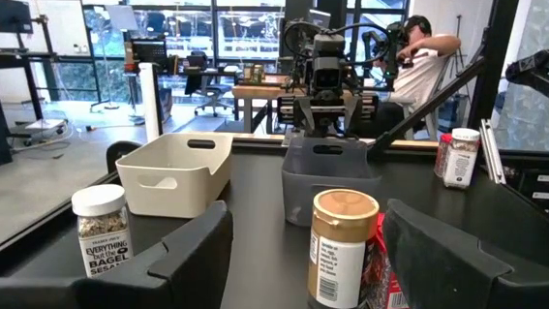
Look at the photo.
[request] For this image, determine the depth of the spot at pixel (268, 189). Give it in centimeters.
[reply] 61.8
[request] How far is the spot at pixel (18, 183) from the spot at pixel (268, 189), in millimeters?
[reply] 2671
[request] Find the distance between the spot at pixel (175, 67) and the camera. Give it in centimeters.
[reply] 343.9
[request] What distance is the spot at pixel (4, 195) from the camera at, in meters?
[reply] 2.254
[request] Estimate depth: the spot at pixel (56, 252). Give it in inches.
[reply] 16.8
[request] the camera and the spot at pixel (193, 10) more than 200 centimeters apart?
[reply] Yes
